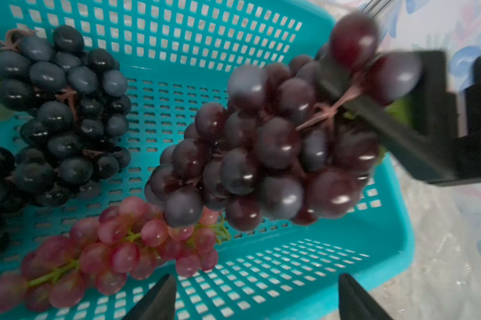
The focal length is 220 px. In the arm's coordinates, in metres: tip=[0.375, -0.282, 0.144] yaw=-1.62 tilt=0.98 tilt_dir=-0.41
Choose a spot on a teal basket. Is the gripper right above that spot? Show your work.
Teal basket: pixel (185, 17)
Spot straight below the gripper: (204, 274)
Error right in the picture: about -0.046 m
Error up in the picture: about 0.205 m
Picture right, in the arm's axes = (cos(yaw), sin(yaw)) = (cos(-1.62), sin(-1.62)) = (-0.049, -0.999)
Picture up, in the arm's axes = (-sin(yaw), cos(yaw)) = (0.999, -0.049)
Move = error right * picture right + error up * picture up = -0.046 * (-0.049, -0.999) + 0.205 * (0.999, -0.049) = (0.207, 0.036) m
Target = tip + move = (0.375, -0.282) + (0.207, 0.036) = (0.582, -0.246) m
Length of the move = sqrt(0.207^2 + 0.036^2) = 0.210 m
Lined up (within 0.02 m)? 0.210 >= 0.02, so no
